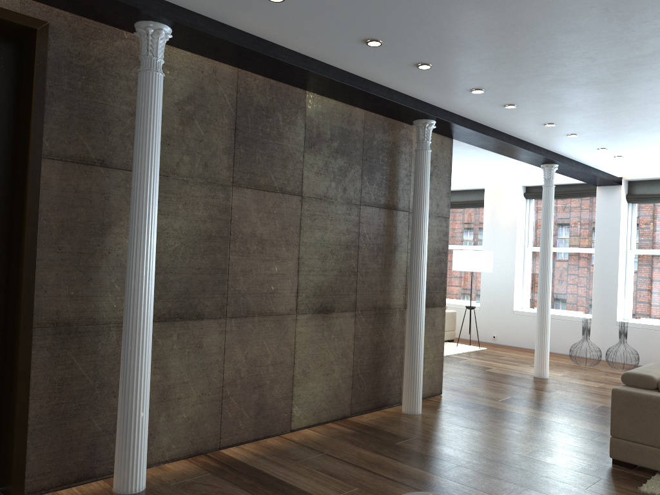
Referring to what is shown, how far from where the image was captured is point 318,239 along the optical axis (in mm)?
5010

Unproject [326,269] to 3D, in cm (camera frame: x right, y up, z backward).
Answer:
(-3, -19, -509)

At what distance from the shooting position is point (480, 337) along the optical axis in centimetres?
1100

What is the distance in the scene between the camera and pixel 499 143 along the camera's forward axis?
21.5 feet

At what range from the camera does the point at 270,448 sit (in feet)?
14.5

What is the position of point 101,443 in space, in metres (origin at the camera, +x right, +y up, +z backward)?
(-1.46, -1.26, -3.66)

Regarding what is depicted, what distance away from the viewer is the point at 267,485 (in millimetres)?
3718

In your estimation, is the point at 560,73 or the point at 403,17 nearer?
the point at 403,17

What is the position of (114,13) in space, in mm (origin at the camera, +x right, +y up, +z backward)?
(-1287, 1399, -3412)

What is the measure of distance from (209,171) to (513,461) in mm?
3177

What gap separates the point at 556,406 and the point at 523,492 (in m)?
2.66

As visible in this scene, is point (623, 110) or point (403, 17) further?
point (623, 110)

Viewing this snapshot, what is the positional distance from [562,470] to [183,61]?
405 centimetres

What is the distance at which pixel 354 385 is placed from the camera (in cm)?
539

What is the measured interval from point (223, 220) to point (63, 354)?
1.44 meters

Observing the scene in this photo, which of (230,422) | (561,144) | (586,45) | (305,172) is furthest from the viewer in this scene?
(561,144)

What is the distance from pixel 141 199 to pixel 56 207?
494mm

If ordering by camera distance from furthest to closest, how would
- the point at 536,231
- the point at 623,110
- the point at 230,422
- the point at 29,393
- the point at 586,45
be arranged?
the point at 536,231 → the point at 623,110 → the point at 230,422 → the point at 586,45 → the point at 29,393

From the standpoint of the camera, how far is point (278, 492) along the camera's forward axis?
3.60m

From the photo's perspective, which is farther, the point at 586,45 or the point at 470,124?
the point at 470,124

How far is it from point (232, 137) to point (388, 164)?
189 cm

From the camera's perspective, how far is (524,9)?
3.34 m

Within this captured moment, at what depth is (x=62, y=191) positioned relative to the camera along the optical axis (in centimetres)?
346
